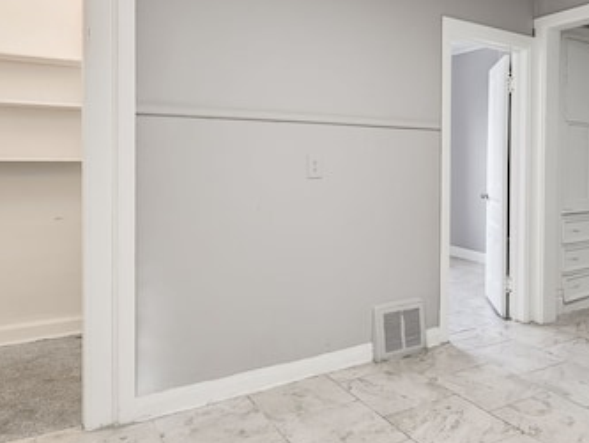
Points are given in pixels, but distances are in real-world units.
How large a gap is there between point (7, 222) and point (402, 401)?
2.82 m

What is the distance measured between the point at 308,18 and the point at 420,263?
5.55ft

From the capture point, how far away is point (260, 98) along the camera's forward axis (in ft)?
9.90

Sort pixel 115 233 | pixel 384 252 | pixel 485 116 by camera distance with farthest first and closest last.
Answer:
pixel 485 116, pixel 384 252, pixel 115 233

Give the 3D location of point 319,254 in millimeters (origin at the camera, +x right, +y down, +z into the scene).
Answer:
(158, 184, 3283)

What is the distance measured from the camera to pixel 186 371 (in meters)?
3.01

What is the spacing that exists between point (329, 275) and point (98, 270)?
1.23 meters

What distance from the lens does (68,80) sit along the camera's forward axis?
13.2 ft

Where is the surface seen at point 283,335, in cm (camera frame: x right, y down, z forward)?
(-4, 63, 324)

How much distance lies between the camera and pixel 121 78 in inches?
106

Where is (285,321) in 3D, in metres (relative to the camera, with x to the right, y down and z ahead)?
(-0.03, 0.55, 3.23)

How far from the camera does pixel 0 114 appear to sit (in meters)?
3.93

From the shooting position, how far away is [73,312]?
169 inches

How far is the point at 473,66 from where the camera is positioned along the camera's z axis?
634 cm

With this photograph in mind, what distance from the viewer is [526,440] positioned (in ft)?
8.10

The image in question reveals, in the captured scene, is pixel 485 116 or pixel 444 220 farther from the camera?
pixel 485 116

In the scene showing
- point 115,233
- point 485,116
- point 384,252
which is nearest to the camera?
point 115,233

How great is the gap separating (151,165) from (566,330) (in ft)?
10.2

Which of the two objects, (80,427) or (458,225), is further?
(458,225)

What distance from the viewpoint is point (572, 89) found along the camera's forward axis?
413 cm

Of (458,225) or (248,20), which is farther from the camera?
(458,225)

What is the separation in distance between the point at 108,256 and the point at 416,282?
1.86 m

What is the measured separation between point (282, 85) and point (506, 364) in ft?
7.06
